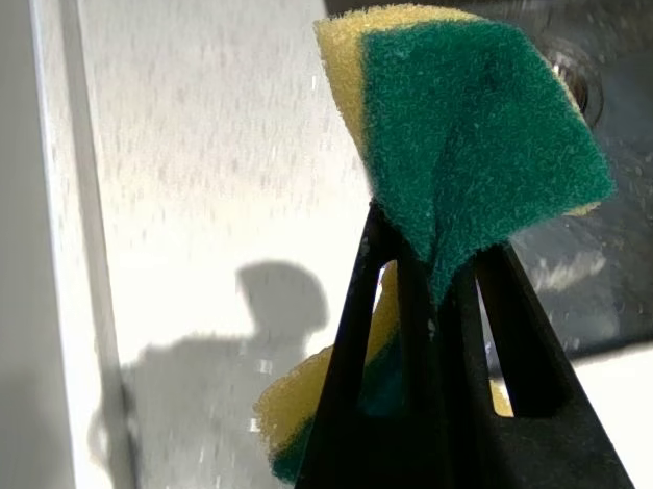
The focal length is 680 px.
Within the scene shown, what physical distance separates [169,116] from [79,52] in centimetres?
6.8

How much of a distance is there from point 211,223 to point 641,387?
0.267 meters

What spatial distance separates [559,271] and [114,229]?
1.327 feet

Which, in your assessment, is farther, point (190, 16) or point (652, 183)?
point (652, 183)

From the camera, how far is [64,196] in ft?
1.204

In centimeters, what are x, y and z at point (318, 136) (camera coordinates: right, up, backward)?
(-0.4, 6.8, -42.7)

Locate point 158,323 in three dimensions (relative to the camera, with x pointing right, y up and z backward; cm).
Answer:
(-9.4, -4.4, -39.0)

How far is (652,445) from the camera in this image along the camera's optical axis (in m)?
0.362

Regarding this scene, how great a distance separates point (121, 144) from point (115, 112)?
2.2 centimetres

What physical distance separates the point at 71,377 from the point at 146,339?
5.8cm

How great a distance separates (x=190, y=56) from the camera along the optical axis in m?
0.444

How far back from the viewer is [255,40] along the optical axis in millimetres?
449

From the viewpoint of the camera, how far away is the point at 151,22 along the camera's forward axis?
0.451 meters

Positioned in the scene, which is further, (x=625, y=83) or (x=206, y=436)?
(x=625, y=83)

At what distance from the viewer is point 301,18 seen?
45.5 cm

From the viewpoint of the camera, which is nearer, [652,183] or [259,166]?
[259,166]

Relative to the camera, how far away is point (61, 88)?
1.269 ft

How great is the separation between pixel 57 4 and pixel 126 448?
0.257 meters

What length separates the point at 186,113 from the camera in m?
0.432

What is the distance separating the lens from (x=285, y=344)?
38.6 centimetres

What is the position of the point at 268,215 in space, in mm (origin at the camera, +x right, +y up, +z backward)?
(-34, 17, -411)
